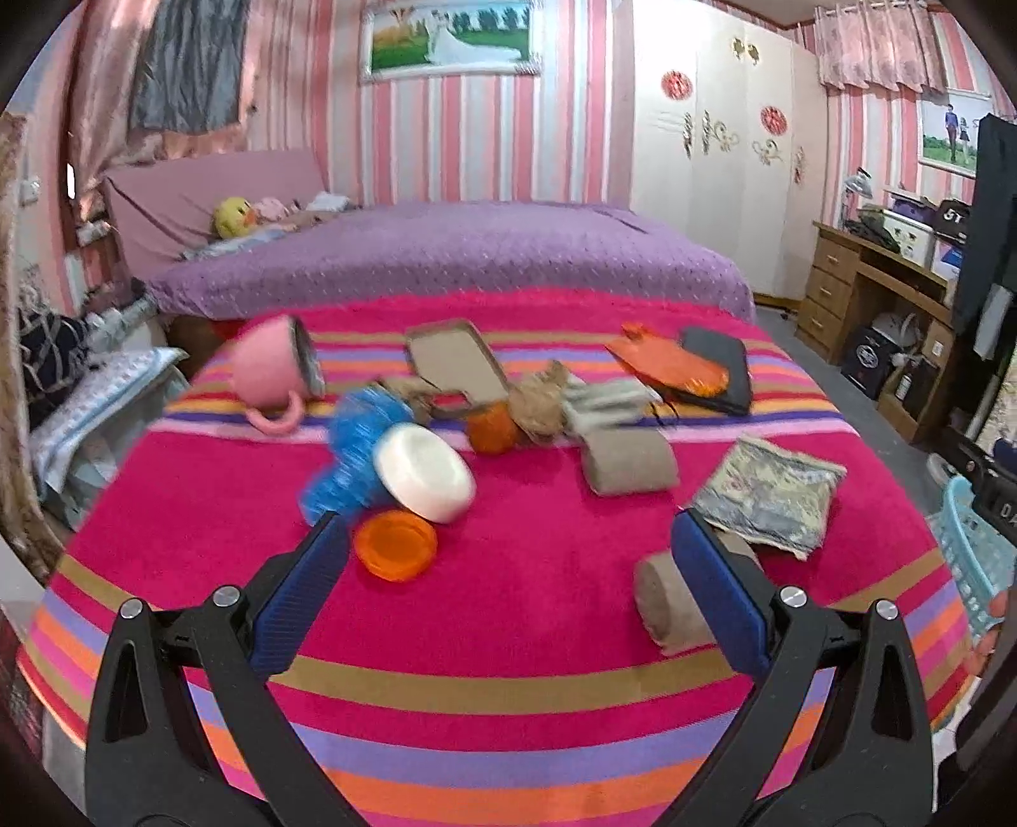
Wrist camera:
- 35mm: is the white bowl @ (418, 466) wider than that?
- yep
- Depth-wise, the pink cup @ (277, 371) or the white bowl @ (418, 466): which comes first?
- the white bowl
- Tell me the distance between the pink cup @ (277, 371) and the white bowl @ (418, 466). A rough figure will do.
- around 6in
